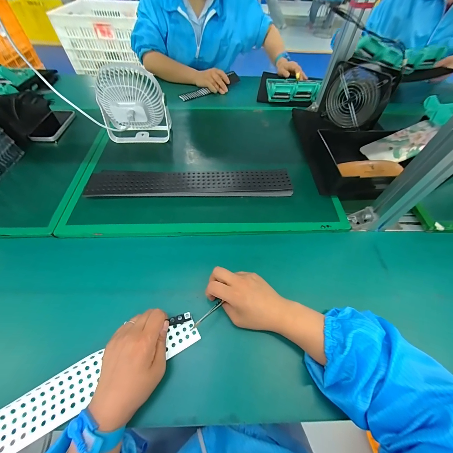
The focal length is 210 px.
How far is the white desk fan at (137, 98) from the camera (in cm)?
50.6
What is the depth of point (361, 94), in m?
0.53
